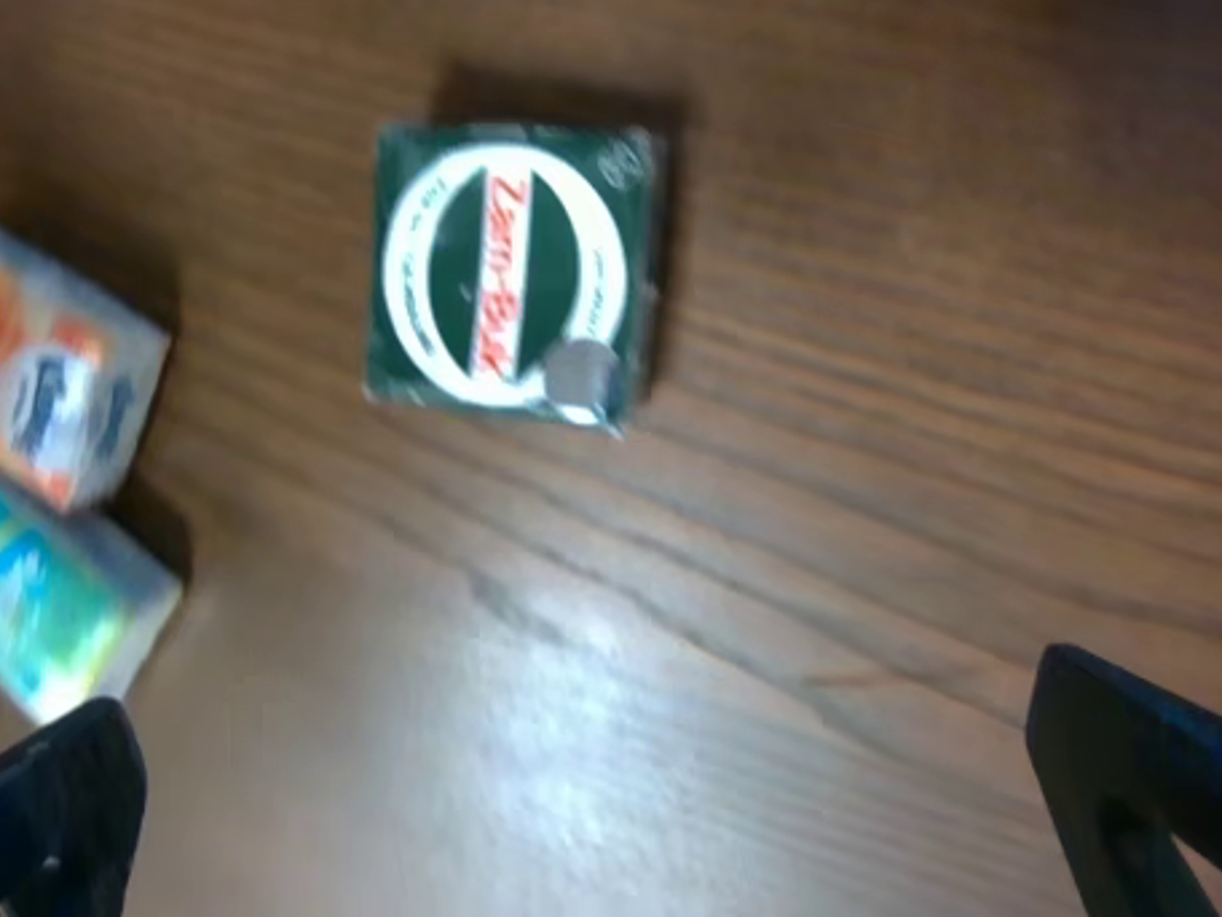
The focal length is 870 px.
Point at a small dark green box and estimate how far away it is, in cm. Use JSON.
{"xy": [515, 205], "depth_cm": 18.6}
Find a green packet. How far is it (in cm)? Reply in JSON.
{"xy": [25, 583], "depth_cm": 23.2}
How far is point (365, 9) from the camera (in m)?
0.213
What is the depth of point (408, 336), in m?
0.197
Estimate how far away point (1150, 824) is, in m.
0.073
